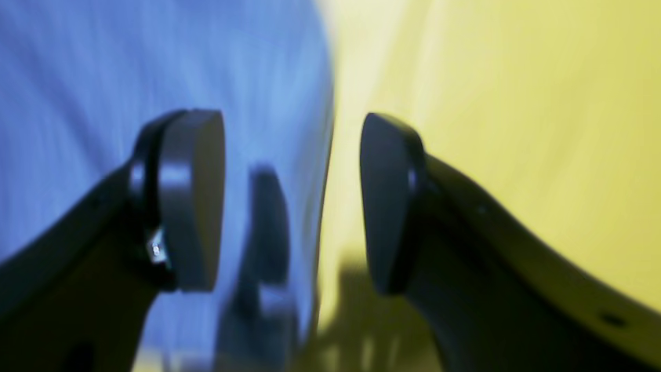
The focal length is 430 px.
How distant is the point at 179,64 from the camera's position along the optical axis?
0.710ft

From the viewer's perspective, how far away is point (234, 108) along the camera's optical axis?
0.222 metres

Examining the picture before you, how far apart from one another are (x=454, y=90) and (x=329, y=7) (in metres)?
0.083

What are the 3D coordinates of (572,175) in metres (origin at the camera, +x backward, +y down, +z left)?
(-0.260, -0.007, -0.137)

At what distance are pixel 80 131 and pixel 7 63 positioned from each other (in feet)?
0.166

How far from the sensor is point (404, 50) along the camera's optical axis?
9.38 inches

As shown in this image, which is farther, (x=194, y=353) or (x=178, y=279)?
(x=194, y=353)

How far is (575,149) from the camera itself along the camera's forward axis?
0.259 m

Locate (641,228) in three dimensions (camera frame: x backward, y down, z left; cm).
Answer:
(-26.8, 2.4, -17.8)

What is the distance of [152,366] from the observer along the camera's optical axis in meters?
0.218

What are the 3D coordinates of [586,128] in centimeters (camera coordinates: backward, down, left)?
(-26.0, -3.4, -14.5)

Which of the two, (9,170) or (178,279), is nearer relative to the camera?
(178,279)

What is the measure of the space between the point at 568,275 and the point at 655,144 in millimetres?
257

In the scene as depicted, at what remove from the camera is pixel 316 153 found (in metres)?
0.231

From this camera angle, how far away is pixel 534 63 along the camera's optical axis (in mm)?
253

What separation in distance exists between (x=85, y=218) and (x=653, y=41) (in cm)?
31.4

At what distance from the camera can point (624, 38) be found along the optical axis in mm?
262

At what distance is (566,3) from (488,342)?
9.78 inches

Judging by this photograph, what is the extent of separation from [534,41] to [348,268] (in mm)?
165

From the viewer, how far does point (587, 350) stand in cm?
5.4
